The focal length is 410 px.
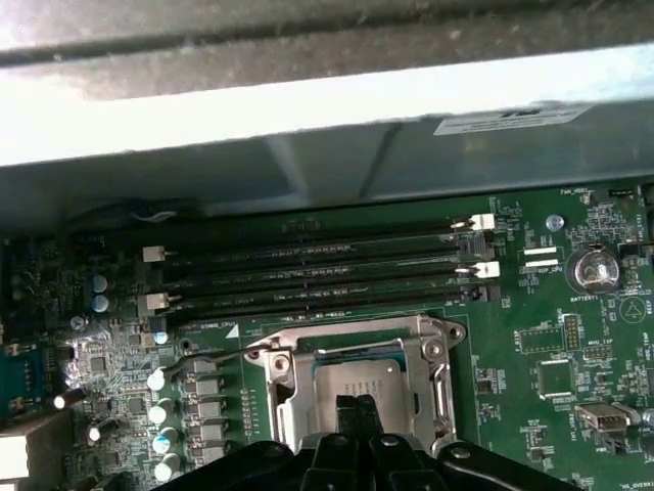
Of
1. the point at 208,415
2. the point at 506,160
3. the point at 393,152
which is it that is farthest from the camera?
the point at 208,415

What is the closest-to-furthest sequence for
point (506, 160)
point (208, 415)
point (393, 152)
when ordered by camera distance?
point (393, 152) → point (506, 160) → point (208, 415)

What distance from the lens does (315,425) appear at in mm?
176

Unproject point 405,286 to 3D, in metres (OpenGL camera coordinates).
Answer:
(0.036, -0.017, -0.186)

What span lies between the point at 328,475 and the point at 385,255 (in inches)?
4.37

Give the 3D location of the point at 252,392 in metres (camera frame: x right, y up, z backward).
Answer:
(-0.035, -0.066, -0.188)

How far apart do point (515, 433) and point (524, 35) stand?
0.193 meters

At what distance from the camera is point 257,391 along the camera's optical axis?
0.188 metres

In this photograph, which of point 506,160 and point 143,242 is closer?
point 506,160

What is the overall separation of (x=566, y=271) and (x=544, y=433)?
0.076 meters

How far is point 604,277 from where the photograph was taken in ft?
0.596

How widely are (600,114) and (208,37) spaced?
8.4cm

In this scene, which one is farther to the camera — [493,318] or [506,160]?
[493,318]

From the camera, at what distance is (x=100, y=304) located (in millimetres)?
182

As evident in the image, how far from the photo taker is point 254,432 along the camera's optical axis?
0.188m

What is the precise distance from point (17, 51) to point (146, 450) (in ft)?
0.637

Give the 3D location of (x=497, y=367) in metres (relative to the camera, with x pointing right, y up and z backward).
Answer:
(0.079, -0.055, -0.187)

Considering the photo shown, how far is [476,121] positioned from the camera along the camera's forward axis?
3.27 inches

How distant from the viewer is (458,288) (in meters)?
0.184

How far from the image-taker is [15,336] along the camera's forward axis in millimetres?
173

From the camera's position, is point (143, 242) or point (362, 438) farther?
point (143, 242)

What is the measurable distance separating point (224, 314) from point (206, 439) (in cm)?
5.6

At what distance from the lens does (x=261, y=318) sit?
18.8cm
